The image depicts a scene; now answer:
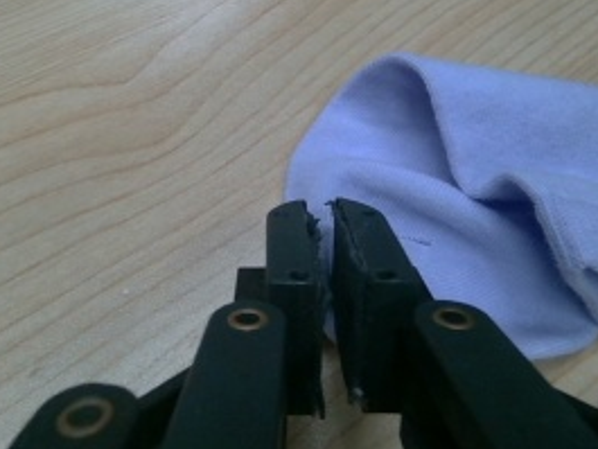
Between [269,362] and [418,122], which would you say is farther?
[418,122]

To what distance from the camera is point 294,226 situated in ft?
0.29

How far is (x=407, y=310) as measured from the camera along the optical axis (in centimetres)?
7.3

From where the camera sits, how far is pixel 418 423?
7.1cm

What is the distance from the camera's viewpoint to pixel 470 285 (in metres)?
0.10

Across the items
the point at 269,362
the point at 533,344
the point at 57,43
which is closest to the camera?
the point at 269,362

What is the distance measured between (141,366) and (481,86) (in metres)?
0.09

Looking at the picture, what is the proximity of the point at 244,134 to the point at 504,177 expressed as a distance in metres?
0.07

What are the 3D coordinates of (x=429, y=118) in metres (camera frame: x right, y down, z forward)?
(0.028, -0.023, 0.109)

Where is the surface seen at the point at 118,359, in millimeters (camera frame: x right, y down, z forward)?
(-38, 28, 101)

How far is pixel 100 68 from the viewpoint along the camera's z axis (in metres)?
0.14

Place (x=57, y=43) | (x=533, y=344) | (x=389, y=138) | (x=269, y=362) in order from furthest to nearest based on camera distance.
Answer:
(x=57, y=43)
(x=389, y=138)
(x=533, y=344)
(x=269, y=362)

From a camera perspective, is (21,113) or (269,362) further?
(21,113)

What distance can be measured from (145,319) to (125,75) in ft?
0.24

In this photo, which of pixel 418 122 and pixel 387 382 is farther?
pixel 418 122

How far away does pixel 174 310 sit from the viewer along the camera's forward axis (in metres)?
0.11

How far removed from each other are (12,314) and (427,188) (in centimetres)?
9.2

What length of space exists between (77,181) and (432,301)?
0.09 m

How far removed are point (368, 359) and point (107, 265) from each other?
6.6 centimetres

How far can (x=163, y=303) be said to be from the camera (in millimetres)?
107

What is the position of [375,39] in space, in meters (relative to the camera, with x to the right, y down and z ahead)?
(0.023, -0.057, 0.152)

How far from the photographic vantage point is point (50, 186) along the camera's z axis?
0.12 metres

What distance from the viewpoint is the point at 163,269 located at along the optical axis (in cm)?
11.1
